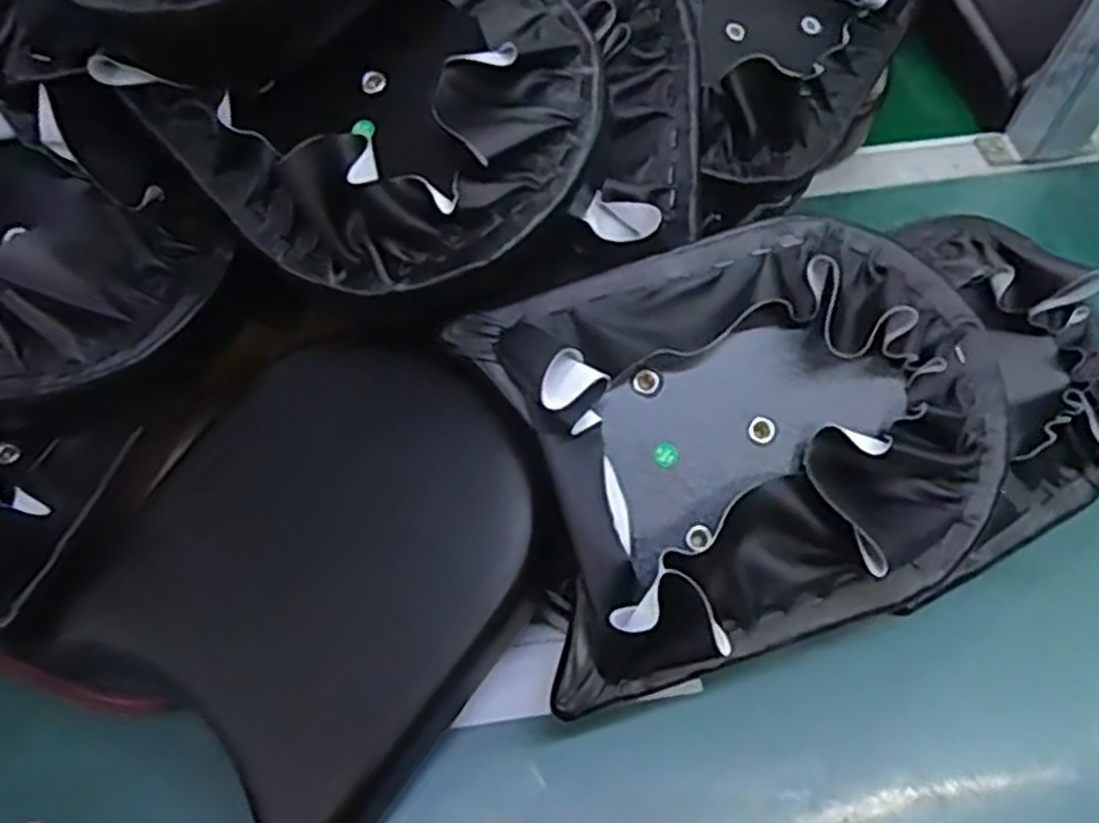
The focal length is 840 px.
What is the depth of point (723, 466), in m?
0.314
